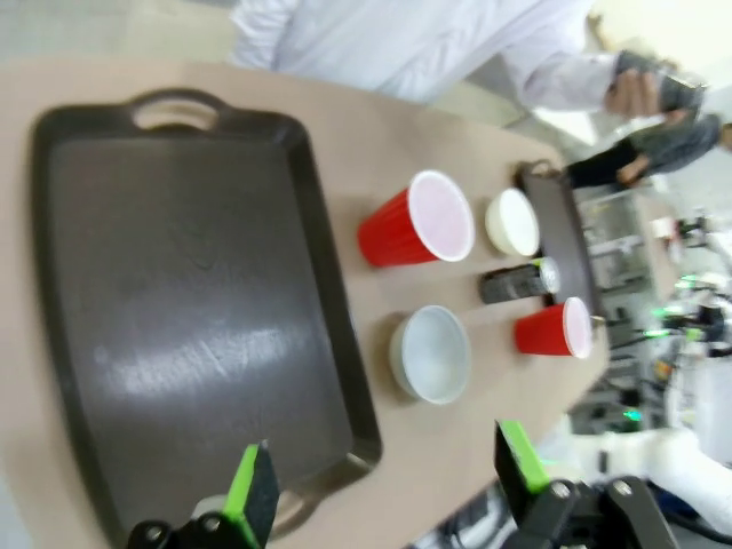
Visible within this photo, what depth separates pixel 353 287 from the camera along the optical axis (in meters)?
0.461

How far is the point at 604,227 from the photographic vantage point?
8.717 feet

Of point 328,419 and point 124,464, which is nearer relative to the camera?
point 124,464

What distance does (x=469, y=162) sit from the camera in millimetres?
681

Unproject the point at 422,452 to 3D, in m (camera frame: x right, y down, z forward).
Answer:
(0.070, 0.210, 0.477)

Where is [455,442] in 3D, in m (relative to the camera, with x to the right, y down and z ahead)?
(0.121, 0.215, 0.518)

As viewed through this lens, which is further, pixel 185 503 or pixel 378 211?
pixel 378 211

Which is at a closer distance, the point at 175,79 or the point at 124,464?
the point at 124,464

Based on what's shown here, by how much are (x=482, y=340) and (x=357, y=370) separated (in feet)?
0.855

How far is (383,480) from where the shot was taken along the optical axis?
1.415ft

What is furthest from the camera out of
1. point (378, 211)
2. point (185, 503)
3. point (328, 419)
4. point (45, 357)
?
point (378, 211)

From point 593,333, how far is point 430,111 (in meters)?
0.676

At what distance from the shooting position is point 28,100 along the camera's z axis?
0.257 meters

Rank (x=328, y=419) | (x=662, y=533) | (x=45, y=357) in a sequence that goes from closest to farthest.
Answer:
(x=662, y=533) < (x=45, y=357) < (x=328, y=419)

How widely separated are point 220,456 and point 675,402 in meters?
2.823

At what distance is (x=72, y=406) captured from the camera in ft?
0.814

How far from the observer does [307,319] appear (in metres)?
0.411

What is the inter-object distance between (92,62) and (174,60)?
3.62 inches

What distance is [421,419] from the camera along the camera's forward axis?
48.8 cm

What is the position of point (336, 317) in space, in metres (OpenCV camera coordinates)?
(-0.029, 0.037, 0.419)

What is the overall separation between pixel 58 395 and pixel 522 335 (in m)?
0.633

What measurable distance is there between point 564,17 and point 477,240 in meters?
0.376

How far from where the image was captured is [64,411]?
0.234 meters
